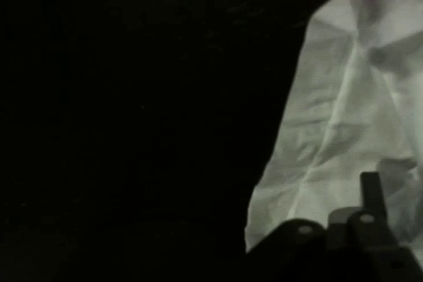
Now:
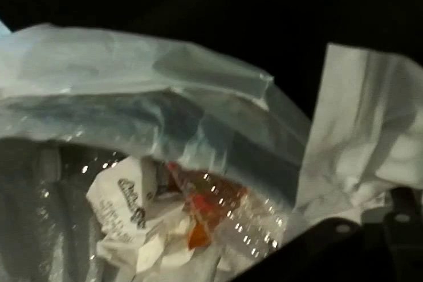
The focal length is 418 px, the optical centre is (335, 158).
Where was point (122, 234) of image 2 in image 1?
out of view
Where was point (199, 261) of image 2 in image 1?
out of view
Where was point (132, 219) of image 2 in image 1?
out of view
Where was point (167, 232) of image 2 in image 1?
out of view
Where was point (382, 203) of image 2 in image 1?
moved
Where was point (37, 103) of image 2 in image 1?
out of view
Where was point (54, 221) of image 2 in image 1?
out of view
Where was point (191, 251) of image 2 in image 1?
out of view
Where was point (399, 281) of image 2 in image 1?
on the gripper
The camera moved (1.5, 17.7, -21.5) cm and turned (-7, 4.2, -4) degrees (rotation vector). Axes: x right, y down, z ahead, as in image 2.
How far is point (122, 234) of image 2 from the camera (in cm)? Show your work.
In image 1: out of view, so can't triangulate
Estimated depth ~ 33.9 cm
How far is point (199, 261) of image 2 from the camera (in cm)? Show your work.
In image 1: out of view, so can't triangulate
Estimated depth ~ 42.1 cm
